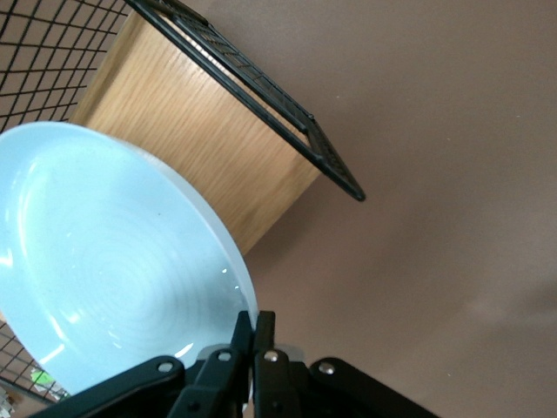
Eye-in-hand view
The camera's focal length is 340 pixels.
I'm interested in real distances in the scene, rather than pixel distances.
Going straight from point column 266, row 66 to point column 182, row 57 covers 17.0 cm.
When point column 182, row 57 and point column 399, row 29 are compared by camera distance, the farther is point column 399, row 29.
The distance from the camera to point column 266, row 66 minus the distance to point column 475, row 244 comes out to -8.2 cm.
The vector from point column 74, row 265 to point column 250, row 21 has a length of 28.5 cm.
